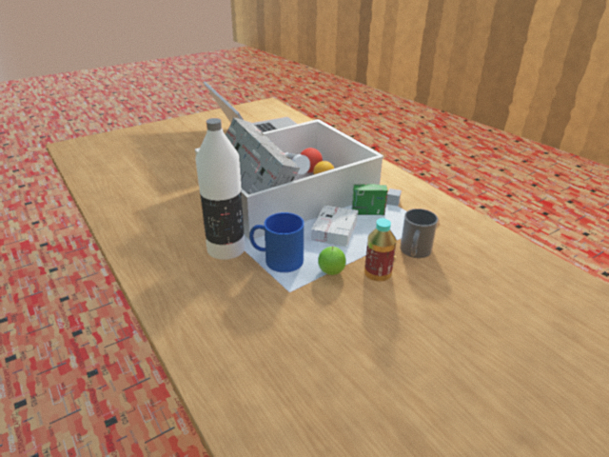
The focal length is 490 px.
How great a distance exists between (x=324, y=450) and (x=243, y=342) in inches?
10.08

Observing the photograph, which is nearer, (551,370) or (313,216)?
(551,370)

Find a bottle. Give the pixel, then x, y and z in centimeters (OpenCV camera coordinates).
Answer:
(380, 251), at (15.5, 4.8, 100.0)

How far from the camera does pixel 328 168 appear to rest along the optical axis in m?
1.362

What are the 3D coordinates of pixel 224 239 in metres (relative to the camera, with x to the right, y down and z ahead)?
(-0.176, 0.024, 1.069)

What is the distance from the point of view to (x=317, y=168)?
1.367 m

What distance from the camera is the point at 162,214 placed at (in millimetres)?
1256

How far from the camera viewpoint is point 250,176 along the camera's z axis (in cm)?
119.1

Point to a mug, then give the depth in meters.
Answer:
[282, 245], 1.021 meters

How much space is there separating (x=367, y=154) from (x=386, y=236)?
393mm

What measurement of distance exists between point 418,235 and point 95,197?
863mm

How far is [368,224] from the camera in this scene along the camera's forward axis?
122.6 cm

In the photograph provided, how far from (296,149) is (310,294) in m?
0.611

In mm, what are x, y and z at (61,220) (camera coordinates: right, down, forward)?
(-1296, -43, 2599)

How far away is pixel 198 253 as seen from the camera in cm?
111.9

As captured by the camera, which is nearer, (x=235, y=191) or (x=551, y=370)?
(x=551, y=370)

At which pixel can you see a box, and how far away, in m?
(369,199), 1.234 m

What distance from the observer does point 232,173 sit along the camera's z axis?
997 mm

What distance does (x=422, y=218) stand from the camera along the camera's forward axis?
3.720ft

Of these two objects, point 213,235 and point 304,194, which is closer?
point 213,235
